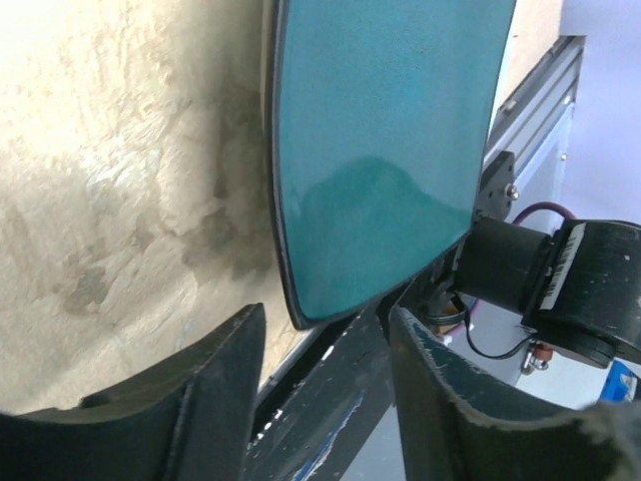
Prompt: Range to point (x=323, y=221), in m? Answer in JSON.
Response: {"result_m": 0.162}

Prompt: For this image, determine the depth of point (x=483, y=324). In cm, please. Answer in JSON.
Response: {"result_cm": 44.4}

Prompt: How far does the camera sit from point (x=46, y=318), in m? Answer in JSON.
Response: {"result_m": 0.130}

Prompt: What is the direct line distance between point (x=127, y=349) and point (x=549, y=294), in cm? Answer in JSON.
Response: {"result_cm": 23.5}

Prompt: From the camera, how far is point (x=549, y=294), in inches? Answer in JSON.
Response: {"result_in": 10.2}

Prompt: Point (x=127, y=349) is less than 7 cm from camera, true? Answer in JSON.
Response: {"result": false}

